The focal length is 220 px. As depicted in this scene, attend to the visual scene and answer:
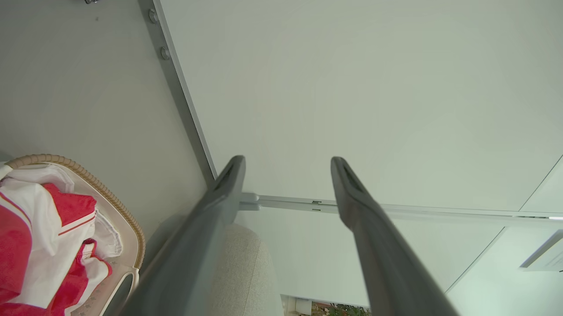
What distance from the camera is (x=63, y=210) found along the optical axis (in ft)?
0.978

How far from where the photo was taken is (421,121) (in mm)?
584

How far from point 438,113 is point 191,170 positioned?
820mm

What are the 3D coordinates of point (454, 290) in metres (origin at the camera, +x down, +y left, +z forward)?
(0.723, -0.894, 1.064)

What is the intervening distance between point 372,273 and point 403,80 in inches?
22.93

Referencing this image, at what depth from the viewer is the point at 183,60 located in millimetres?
604

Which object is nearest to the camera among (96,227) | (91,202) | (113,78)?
(91,202)

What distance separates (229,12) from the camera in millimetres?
512

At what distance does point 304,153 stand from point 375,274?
67.0cm

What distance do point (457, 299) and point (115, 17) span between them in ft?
6.041

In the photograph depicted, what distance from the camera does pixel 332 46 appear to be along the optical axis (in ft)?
1.698

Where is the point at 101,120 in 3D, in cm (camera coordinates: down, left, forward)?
(-6.9, 40.8, 47.5)

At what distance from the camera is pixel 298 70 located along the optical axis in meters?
0.567

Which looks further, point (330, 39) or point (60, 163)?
point (330, 39)

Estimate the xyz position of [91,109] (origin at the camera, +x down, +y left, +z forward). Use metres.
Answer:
(-0.091, 0.411, 0.451)

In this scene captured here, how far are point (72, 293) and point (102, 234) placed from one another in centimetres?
11.0

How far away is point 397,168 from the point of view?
0.699 metres

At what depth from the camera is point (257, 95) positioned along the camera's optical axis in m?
0.630

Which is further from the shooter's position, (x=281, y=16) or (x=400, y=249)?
(x=281, y=16)

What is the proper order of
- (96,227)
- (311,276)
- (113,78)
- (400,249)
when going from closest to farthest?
(400,249) < (96,227) < (113,78) < (311,276)

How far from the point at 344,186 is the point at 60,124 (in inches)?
21.55

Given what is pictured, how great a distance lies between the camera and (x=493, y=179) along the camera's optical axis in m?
0.652

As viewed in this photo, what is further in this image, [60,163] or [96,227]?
[96,227]
